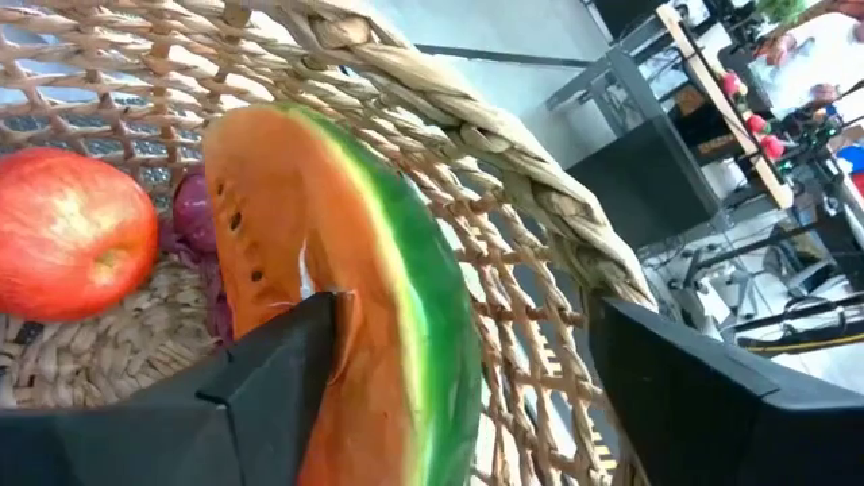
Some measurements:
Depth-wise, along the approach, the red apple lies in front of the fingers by 7.0 cm.
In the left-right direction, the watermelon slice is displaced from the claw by 2.7 cm left.
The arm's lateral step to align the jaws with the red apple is 15.6 cm left.
